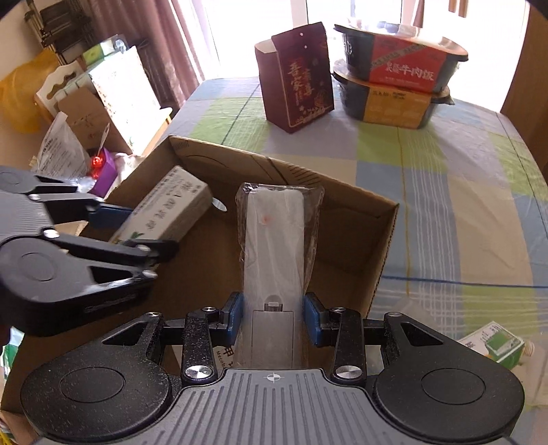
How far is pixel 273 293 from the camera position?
133 mm

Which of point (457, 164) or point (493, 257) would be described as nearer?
point (493, 257)

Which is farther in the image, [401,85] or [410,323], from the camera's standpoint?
[401,85]

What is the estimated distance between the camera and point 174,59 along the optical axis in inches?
43.18

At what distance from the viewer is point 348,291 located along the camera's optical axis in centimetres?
25.3

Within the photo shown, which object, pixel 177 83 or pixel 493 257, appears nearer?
pixel 493 257

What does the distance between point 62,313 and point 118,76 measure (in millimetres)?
1150

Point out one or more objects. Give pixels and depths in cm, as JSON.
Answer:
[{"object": "bagged white remote", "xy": [274, 246], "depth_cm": 14.2}]

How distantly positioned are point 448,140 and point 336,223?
343 millimetres

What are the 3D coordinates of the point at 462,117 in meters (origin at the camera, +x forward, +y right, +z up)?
(0.391, 0.402, 0.254)

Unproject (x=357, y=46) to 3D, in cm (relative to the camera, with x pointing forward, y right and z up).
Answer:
(26.3, 11.3, 25.7)

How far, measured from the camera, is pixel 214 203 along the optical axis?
0.976 ft

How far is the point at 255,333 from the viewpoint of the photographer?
0.408 feet

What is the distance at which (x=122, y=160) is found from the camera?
856mm

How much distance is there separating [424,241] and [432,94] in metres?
0.23

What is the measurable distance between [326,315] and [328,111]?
15.79 inches

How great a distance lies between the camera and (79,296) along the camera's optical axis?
0.247 ft

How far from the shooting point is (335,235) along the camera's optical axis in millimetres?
217
